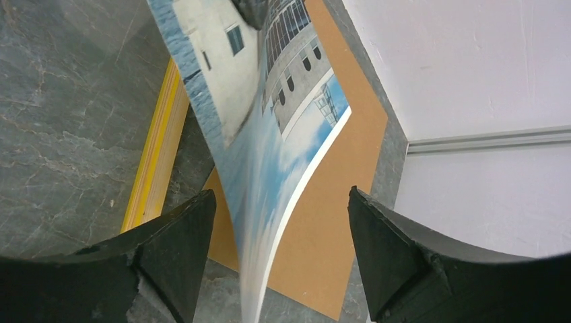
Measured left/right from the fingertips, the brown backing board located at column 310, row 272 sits 1.4 inches to the right.
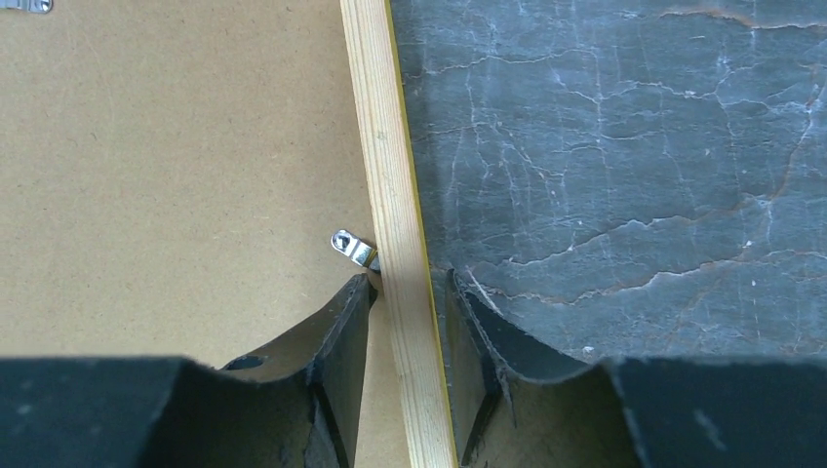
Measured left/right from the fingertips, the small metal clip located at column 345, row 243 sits 0.9 inches to the left.
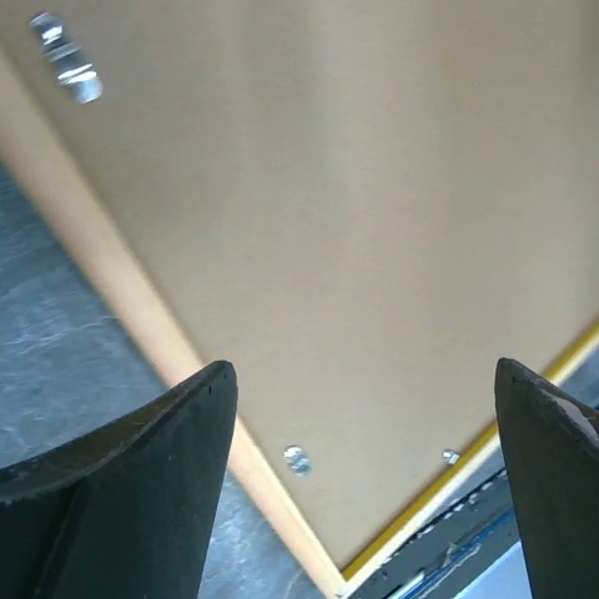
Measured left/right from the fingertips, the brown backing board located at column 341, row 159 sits 0.4 inches to the left.
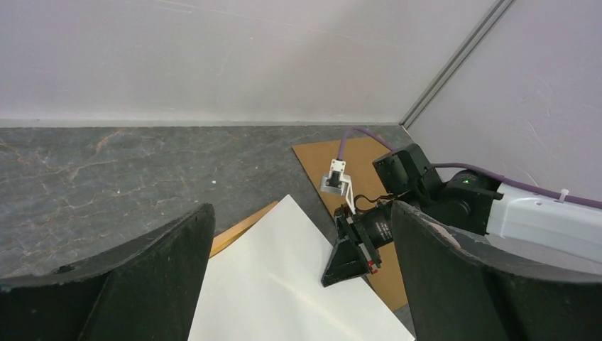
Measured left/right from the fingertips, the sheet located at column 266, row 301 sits 2.3 inches to the left.
